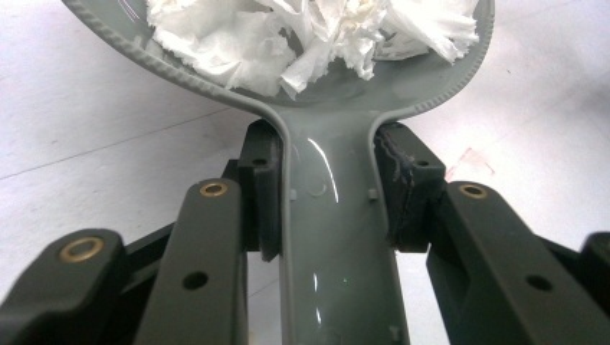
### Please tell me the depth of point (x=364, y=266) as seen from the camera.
Its depth is about 7.9 centimetres.

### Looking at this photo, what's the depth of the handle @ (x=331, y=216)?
8.4 centimetres or so.

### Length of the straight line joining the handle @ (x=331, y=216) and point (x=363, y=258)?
Around 1.3 centimetres.

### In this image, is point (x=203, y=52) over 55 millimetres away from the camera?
Yes.

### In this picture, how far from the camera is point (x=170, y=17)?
About 10.0 centimetres from the camera.

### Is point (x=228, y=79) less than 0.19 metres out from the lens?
Yes.

